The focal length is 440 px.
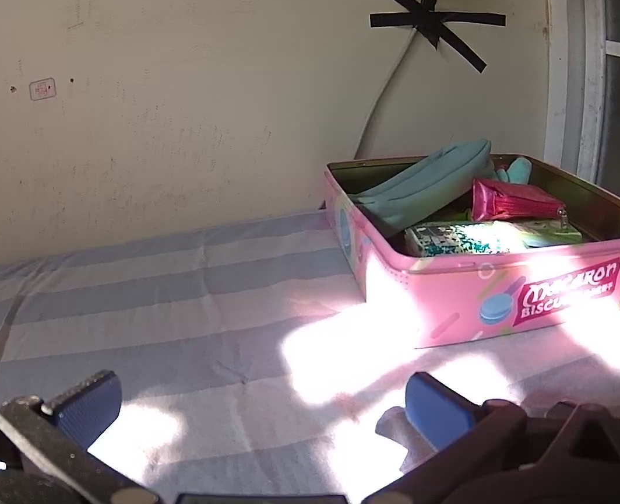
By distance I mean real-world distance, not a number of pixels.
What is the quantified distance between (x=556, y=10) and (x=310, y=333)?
2.144 ft

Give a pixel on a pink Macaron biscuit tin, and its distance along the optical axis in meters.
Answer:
(564, 301), 0.303 meters

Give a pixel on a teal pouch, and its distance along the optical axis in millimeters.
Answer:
(412, 178), 482 millimeters

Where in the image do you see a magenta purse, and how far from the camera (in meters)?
(511, 202), 0.411 meters

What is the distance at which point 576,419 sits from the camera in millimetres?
80

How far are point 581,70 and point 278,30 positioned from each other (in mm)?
502

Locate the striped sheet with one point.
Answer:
[98, 307]

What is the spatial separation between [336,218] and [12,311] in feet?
1.188

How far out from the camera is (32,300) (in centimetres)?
39.1

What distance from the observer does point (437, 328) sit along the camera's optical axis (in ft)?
0.975

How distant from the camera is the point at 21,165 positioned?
17.74 inches

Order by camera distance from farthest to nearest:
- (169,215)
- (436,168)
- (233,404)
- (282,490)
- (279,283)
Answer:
1. (169,215)
2. (436,168)
3. (279,283)
4. (233,404)
5. (282,490)

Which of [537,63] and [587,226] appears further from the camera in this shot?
[537,63]

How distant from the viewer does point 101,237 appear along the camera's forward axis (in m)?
0.522

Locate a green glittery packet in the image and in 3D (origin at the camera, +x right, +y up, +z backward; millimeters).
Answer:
[465, 240], at (130, 11, -350)

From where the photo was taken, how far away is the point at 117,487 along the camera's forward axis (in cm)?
6.0

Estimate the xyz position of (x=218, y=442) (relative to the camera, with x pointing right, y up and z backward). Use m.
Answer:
(-0.052, -0.112, -0.236)

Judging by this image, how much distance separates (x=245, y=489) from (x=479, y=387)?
0.162 meters

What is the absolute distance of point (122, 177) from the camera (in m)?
0.501

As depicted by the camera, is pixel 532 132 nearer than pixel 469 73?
No

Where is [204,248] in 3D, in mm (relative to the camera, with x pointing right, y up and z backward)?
(-119, 4, -485)

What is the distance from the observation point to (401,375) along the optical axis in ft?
0.923
